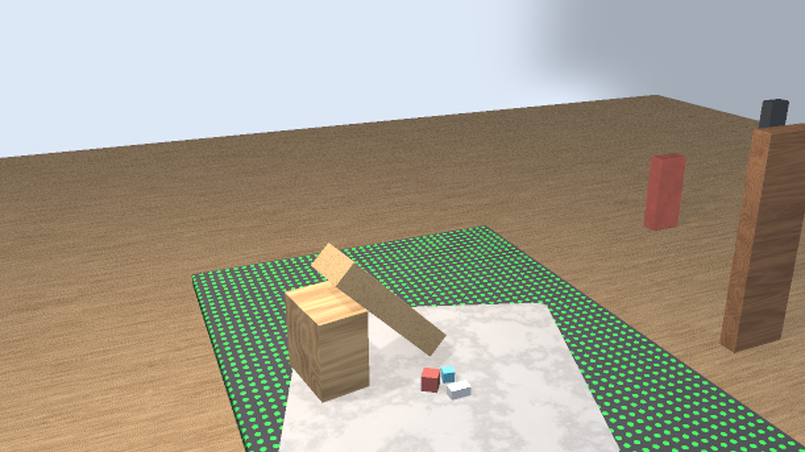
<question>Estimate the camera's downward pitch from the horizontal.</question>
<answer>About 22°</answer>
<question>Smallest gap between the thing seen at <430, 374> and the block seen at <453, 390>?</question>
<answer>About 14 mm</answer>
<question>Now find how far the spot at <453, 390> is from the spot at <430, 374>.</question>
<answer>About 46 mm</answer>
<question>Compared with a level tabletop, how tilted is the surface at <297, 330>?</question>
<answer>About 90°</answer>
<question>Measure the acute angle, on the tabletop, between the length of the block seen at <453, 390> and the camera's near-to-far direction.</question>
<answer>About 68°</answer>
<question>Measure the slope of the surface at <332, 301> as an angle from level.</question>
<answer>About 0°</answer>
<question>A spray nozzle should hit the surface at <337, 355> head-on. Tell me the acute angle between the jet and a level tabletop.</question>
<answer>About 0°</answer>
